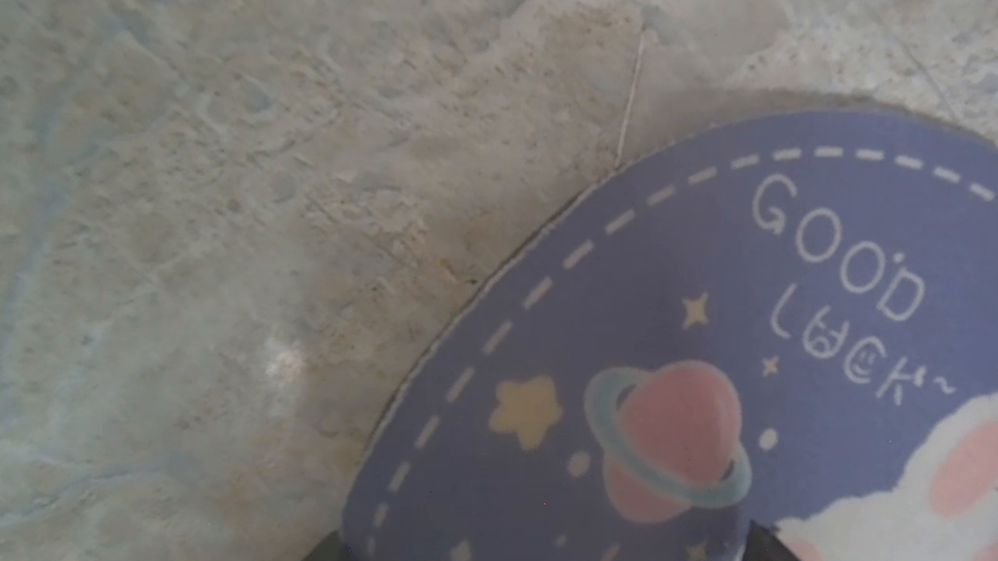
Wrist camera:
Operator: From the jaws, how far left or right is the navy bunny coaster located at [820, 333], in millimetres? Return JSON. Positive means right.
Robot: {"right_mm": 44}
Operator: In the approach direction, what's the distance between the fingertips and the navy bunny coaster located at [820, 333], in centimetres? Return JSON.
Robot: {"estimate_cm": 1.0}
